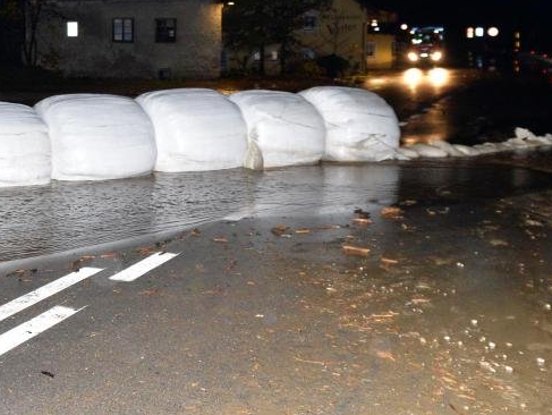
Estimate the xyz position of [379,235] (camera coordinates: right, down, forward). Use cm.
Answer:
(100, 27, 919)

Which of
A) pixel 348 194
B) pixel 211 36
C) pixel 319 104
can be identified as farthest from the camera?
pixel 211 36

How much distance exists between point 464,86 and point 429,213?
3225 cm

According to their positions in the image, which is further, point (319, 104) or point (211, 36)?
point (211, 36)

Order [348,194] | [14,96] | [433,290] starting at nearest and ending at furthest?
[433,290]
[348,194]
[14,96]

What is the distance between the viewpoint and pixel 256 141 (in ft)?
45.3

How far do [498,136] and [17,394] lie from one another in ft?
56.7

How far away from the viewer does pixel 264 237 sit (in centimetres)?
895

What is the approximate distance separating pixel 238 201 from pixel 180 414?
21.5 feet

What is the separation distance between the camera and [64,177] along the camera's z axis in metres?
12.2

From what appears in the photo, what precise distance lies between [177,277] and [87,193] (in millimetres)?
4500

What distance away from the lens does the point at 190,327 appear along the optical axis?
6.03 m

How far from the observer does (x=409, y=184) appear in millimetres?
12803

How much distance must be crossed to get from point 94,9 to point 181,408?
122 feet

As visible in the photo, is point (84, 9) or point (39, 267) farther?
point (84, 9)

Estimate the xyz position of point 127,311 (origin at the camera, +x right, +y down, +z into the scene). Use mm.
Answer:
(-1003, 700, 6335)

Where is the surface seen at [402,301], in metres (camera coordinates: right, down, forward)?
(0.90, 0.66, 6.77)

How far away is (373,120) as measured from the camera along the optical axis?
585 inches

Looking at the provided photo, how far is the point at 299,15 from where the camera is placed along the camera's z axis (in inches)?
1853

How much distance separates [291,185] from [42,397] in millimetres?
7848

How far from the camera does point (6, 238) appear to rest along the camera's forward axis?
8728 mm

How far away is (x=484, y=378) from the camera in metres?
5.29

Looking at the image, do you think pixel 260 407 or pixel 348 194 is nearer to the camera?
pixel 260 407
